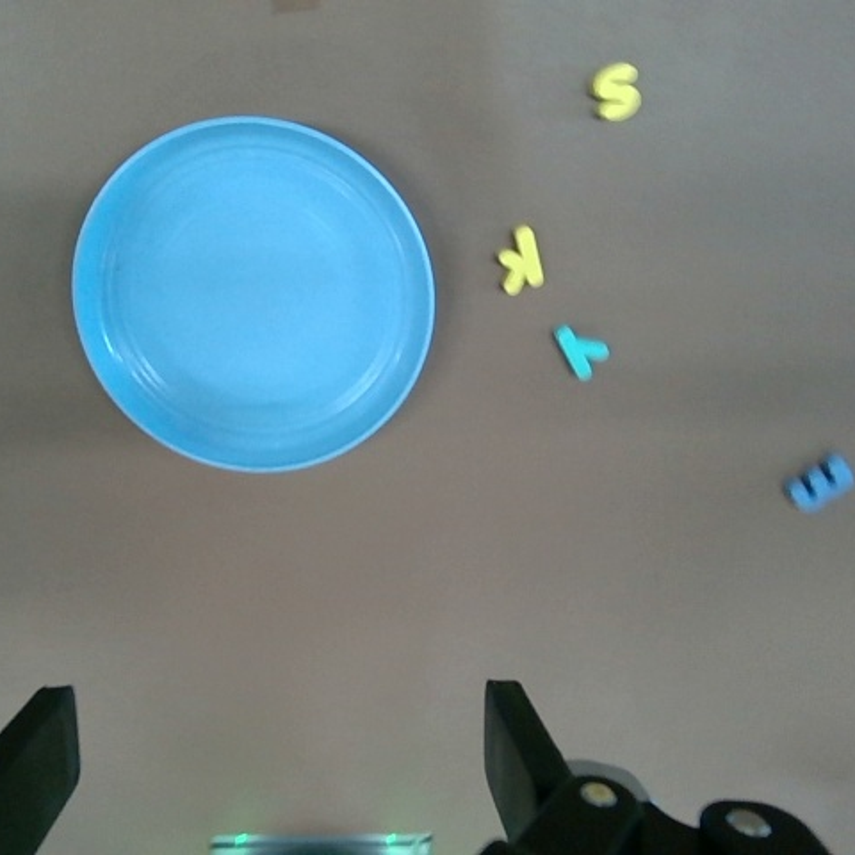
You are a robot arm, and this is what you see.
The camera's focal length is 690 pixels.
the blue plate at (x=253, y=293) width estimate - 19.7 centimeters
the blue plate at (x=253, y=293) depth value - 39.4 centimeters
